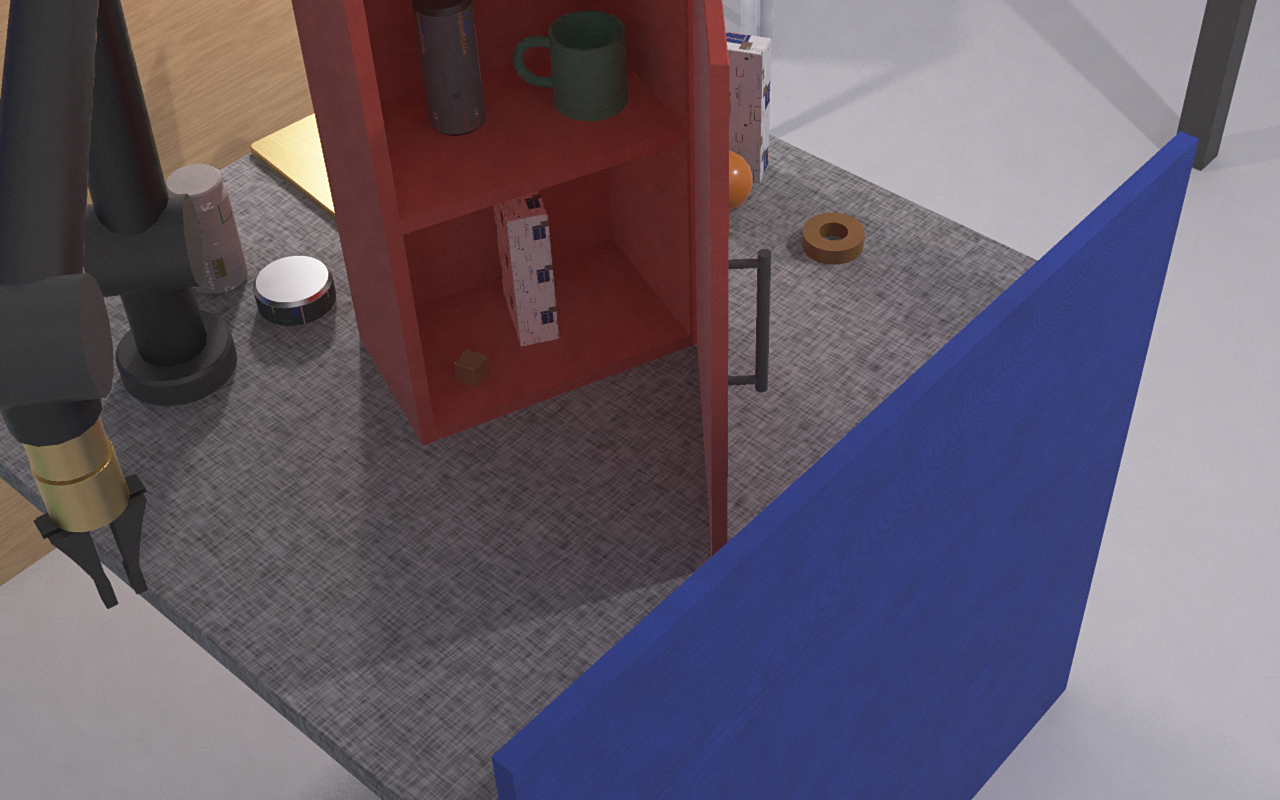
between point (123, 388) and the can at pixel (450, 65) which is further from camera Point (123, 388).
What's the depth to point (266, 418)? (in meters) 1.69 meters.
What's the camera depth reading for point (522, 351)? (in meters) 1.72 meters.
What is the true 3D distance from point (454, 421) to the box at pixel (527, 267)? (in meters) 0.17 meters.
Say which is more distant from the camera: point (497, 655) or point (567, 200). Point (567, 200).
